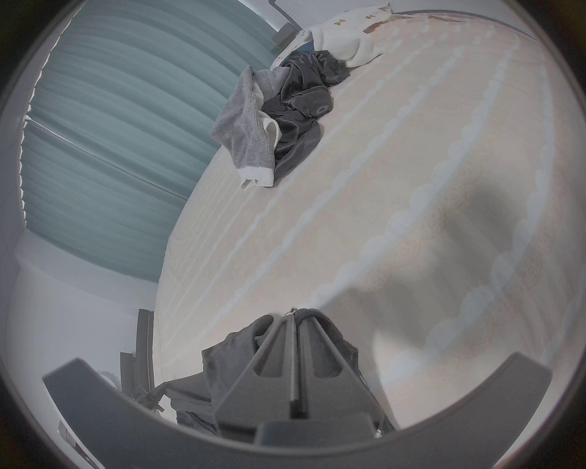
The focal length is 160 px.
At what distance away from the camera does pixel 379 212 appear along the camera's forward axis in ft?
0.399

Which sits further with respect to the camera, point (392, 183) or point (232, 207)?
point (232, 207)

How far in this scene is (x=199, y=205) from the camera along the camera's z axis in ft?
2.144

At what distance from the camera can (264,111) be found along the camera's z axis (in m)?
0.218

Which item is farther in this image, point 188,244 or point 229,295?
point 188,244

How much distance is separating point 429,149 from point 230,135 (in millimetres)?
324

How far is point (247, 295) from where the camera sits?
200 mm

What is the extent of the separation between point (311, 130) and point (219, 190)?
38.6 cm

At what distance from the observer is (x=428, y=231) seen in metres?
0.091

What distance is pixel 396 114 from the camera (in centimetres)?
13.3

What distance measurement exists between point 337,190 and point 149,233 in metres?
2.143

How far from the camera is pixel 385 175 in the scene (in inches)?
5.00

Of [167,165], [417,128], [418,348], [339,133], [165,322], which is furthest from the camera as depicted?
[167,165]

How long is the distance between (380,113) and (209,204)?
1.749 feet

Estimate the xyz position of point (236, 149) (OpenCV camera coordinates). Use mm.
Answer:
(-116, -177, 292)

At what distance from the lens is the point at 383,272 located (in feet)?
0.345

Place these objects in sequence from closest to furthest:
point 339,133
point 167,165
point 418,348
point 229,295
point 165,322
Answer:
point 418,348, point 339,133, point 229,295, point 165,322, point 167,165

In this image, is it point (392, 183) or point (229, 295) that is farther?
point (229, 295)

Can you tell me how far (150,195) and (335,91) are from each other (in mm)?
1789

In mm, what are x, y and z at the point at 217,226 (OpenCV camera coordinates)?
(-186, -20, 366)

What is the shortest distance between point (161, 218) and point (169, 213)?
0.120 metres

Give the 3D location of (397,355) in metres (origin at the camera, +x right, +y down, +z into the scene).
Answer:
(0.069, 0.080, 0.077)

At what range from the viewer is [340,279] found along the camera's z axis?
12.6 centimetres
